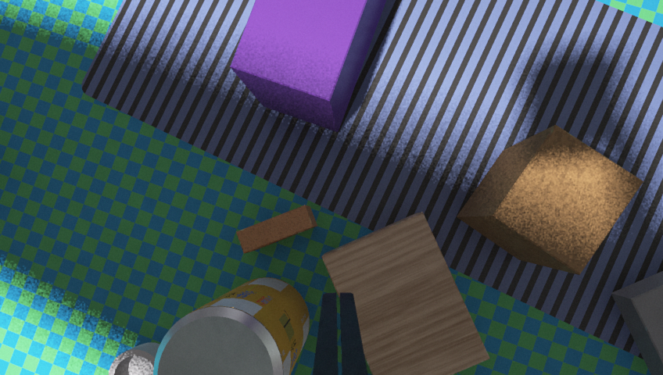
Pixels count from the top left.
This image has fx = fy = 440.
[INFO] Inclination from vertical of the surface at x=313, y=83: 90°
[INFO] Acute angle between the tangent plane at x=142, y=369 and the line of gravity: 90°
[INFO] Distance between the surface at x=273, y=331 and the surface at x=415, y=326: 11.2cm
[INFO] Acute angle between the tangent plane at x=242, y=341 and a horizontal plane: 0°
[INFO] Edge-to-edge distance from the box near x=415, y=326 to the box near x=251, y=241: 2.1cm
